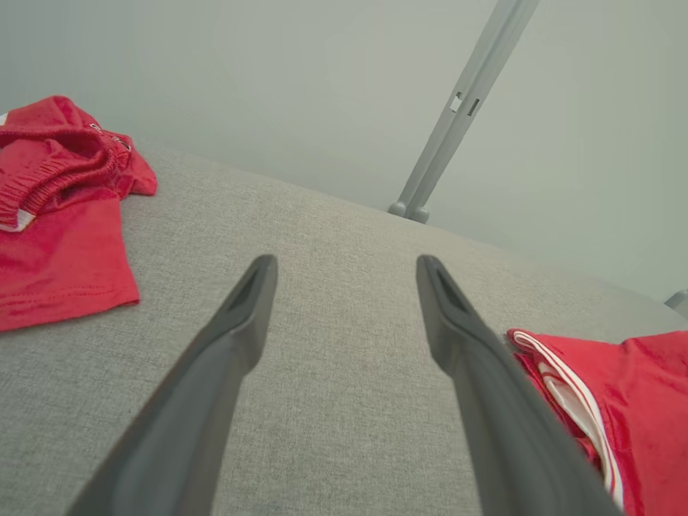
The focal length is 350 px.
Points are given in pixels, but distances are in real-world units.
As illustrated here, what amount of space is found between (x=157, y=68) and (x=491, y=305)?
64.2 centimetres

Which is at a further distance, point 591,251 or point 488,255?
point 591,251

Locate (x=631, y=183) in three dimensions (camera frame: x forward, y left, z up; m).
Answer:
(0.799, -0.667, 0.172)

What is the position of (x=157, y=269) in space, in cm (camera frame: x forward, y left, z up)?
(24.0, 13.0, -0.8)

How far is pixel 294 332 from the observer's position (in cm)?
24.0

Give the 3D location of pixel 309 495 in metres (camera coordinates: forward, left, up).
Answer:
(0.175, 0.017, -0.118)

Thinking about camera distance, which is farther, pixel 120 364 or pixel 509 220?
pixel 509 220

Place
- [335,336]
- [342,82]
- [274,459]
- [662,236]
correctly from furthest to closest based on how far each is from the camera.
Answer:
[662,236] → [342,82] → [335,336] → [274,459]

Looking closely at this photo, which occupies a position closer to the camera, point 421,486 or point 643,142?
point 421,486

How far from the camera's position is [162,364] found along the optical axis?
194 mm

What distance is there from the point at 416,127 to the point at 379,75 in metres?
0.125

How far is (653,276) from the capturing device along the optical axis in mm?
994

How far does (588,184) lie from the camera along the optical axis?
79.4 cm

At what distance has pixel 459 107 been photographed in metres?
0.667

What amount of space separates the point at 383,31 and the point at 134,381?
62.3 centimetres

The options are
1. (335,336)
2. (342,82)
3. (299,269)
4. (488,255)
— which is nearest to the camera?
(335,336)

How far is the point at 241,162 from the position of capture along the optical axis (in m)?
0.697

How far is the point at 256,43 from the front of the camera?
570 millimetres

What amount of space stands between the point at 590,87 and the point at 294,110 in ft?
1.880

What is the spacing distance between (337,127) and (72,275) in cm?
56.2

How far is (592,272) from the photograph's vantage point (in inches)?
38.02

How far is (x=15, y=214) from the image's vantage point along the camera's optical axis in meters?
0.195
